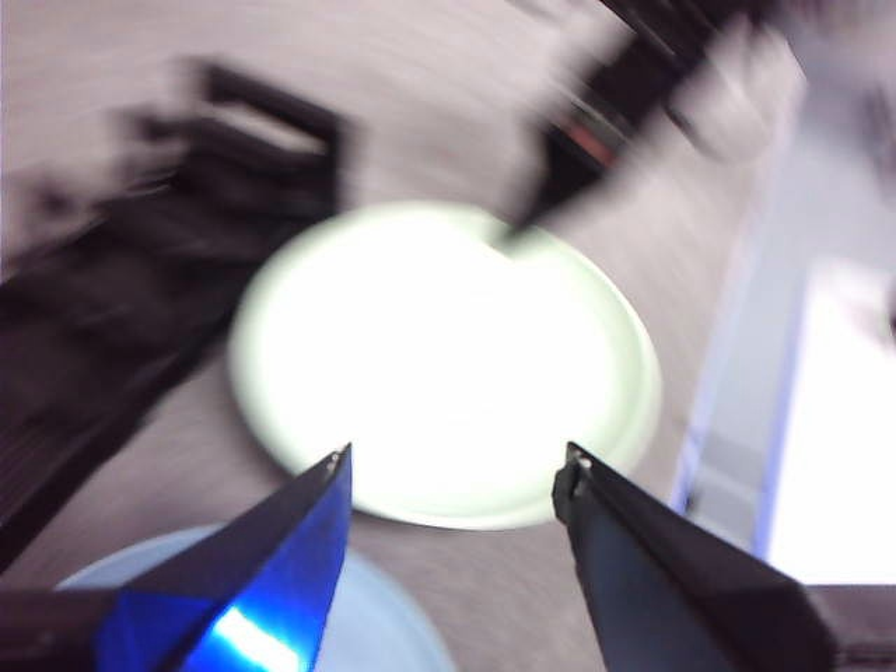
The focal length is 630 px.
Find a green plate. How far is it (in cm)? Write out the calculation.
Location: (450, 366)
Edges: (231, 332), (661, 400)
Span in pixels = sqrt((661 - 231)^2 + (400 - 332)^2) = 435 px
Actual span ≈ 25.8 cm
Depth = focal length * actual span / span in pixels = 630 * 25.8 / 435 = 37.4 cm
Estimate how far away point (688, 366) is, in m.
0.405
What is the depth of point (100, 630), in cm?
5.3
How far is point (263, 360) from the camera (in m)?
0.348
